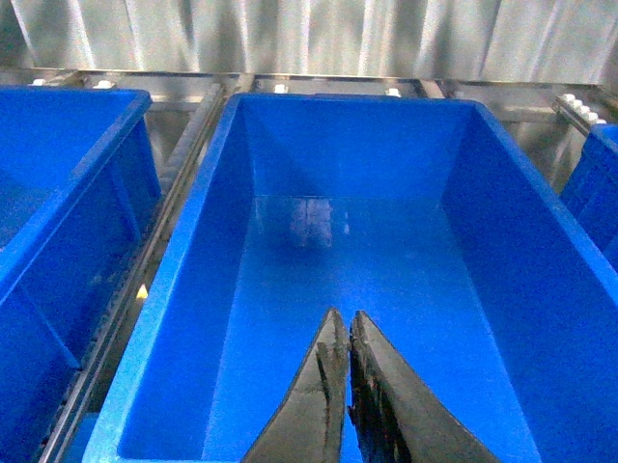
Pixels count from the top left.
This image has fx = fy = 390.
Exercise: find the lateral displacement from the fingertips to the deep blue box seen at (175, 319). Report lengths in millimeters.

left: 111mm

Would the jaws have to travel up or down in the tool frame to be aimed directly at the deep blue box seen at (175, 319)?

down

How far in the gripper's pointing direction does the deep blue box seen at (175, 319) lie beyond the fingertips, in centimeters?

~14.7cm

